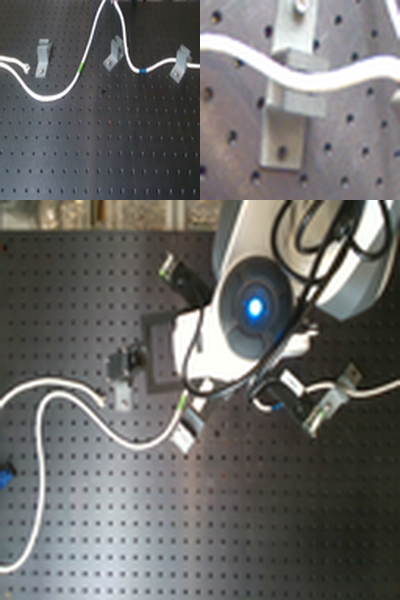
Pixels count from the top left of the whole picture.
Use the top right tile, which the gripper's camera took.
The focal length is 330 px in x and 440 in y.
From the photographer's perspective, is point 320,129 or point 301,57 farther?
point 320,129

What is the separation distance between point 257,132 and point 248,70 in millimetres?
29

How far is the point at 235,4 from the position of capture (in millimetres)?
190

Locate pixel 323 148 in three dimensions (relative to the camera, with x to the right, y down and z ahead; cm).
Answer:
(1.6, 2.5, 22.8)

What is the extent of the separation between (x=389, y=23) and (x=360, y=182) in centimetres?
9.5

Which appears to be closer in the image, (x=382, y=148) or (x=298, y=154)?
(x=298, y=154)

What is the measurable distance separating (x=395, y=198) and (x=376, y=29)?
103 millimetres

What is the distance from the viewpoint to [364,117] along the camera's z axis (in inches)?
9.33

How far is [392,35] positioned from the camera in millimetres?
250

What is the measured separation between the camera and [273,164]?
7.83 inches

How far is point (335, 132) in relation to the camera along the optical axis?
0.225 meters

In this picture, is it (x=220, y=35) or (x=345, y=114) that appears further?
(x=345, y=114)

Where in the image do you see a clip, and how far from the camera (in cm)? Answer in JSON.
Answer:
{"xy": [292, 101], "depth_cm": 17.8}

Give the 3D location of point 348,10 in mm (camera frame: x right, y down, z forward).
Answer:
(34, -48, 229)

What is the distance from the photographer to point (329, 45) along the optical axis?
0.728 feet

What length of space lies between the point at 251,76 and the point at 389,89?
11.2 cm

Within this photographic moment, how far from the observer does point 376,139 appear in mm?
243

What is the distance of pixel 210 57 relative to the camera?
184mm
